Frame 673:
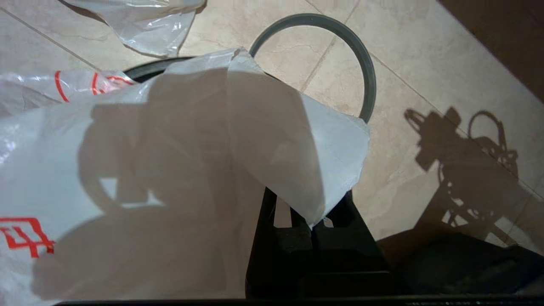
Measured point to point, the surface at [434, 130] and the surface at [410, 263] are 274mm apart.
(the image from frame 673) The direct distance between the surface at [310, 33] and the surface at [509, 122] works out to 498mm.
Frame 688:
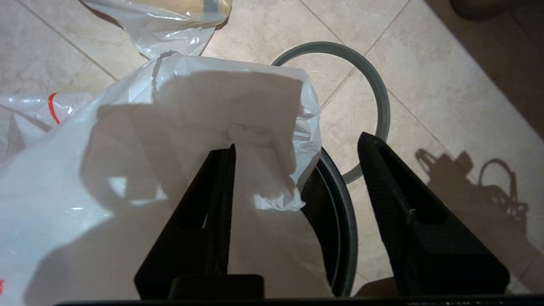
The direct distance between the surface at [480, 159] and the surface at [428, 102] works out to 174mm.
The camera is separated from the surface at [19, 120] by 384mm.
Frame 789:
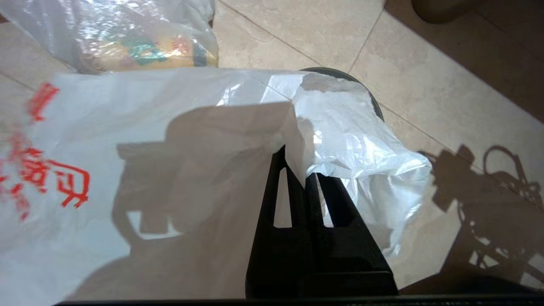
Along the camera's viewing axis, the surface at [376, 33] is 550mm out.
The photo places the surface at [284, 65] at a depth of 513mm.
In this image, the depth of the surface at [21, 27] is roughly 378mm.
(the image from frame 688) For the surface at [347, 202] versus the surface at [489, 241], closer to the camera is the surface at [347, 202].
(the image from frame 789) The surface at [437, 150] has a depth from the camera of 566mm.
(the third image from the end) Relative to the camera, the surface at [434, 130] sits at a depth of 574mm.
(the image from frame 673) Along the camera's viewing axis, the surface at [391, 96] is 545mm out.
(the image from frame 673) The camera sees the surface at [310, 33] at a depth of 496mm.
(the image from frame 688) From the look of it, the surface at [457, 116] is 550mm from the camera.
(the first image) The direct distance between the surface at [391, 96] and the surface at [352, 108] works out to 86mm.
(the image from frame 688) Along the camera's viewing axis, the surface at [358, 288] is 539mm out.
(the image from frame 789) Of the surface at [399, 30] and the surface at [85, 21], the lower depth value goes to the surface at [85, 21].
